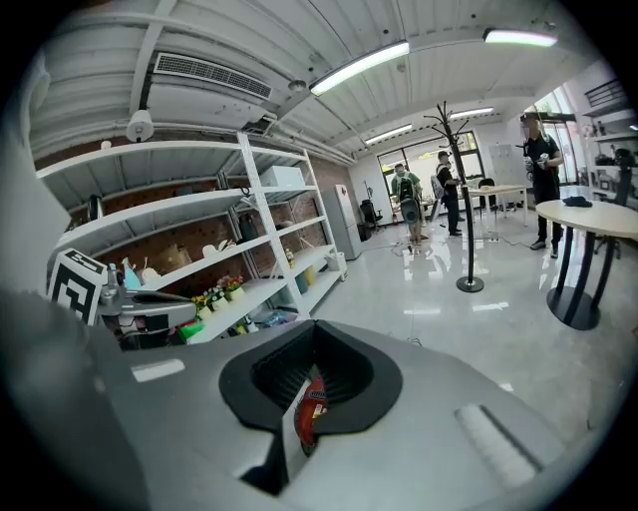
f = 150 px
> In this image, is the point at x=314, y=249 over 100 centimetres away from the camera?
Yes.
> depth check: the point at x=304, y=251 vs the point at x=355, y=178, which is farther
point at x=355, y=178
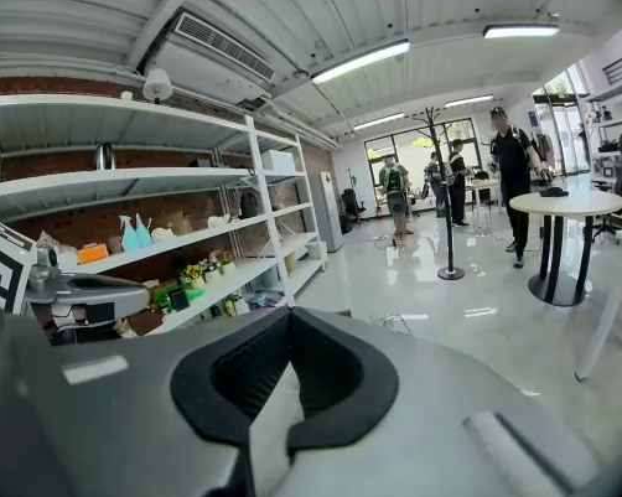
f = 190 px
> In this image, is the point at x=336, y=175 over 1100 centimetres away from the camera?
No.
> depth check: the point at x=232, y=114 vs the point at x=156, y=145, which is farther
point at x=232, y=114
